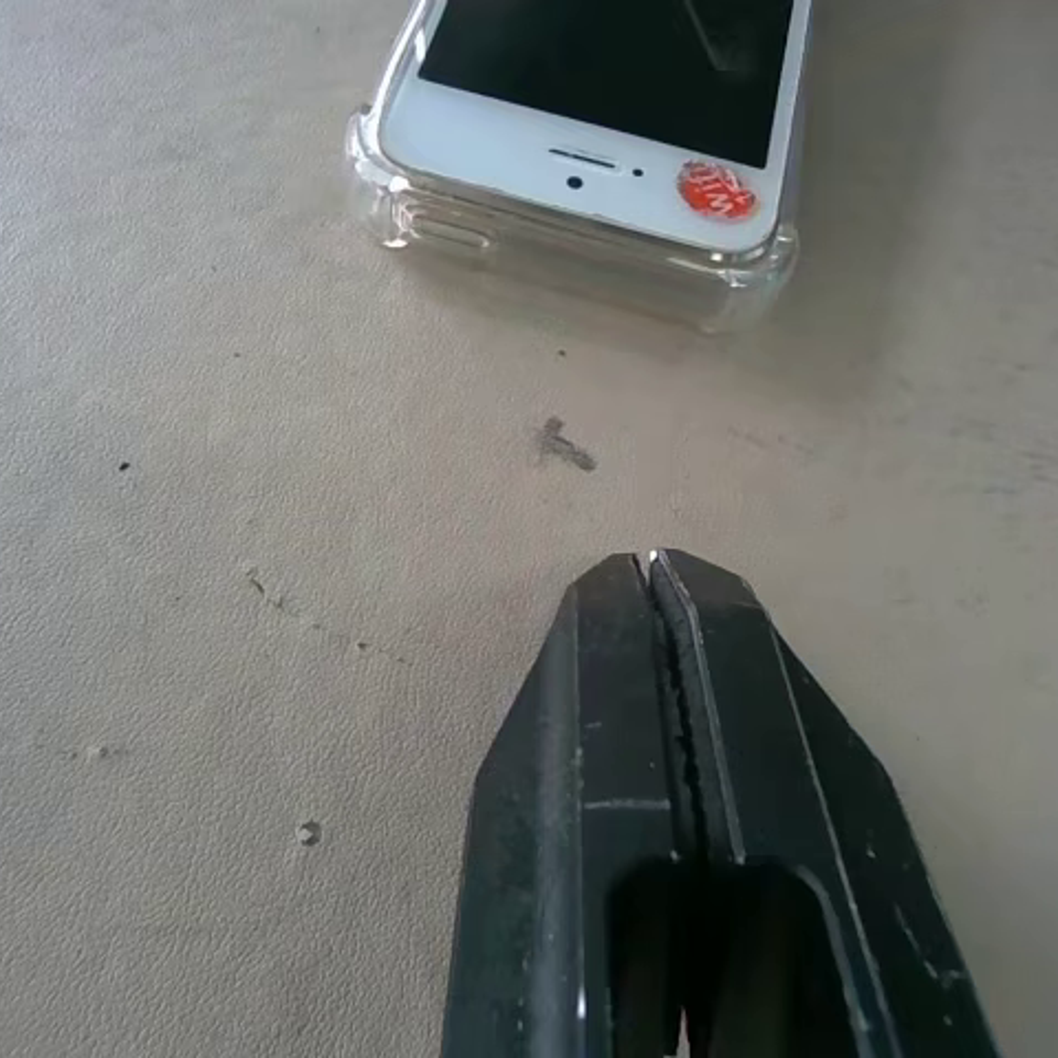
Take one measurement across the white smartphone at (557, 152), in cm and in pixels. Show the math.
Real size ~ 6.7 cm
Opposite edges: (346, 139), (797, 168)
Size in the image = sqrt((797 - 346)**2 + (168 - 139)**2) = 452 px
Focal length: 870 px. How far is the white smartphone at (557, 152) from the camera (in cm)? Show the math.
Depth = focal length * real size / size in the image = 870 * 6.7 / 452 = 12.9 cm
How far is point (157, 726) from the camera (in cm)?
9.4
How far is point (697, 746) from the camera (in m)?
0.068
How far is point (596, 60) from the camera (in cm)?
13.1
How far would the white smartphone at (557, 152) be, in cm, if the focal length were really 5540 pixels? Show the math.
Depth = focal length * real size / size in the image = 5540 * 6.7 / 452 = 82.1 cm
